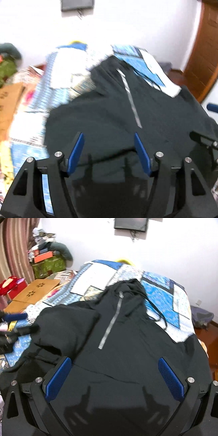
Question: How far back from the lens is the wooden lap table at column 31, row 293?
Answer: about 62.1 centimetres

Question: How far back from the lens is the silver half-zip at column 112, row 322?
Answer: about 32.0 centimetres

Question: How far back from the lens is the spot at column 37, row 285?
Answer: about 69.8 centimetres

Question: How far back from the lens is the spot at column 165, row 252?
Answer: about 88.8 centimetres

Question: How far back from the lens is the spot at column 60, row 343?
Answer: about 23.4 centimetres

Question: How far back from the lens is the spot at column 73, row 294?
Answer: about 50.6 centimetres

